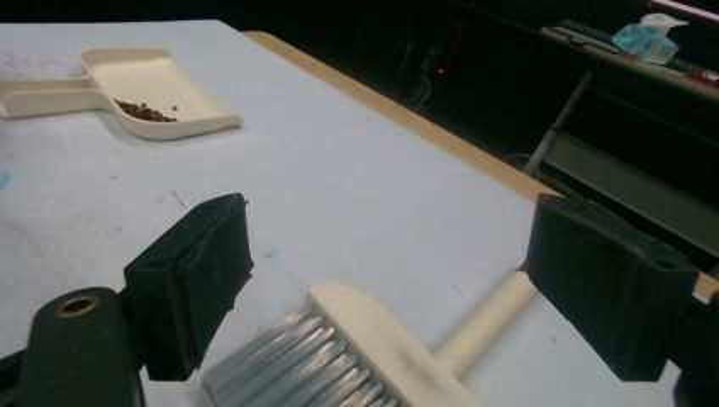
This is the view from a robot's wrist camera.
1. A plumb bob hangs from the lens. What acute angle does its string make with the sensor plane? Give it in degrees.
37
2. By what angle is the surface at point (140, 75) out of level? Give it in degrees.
1
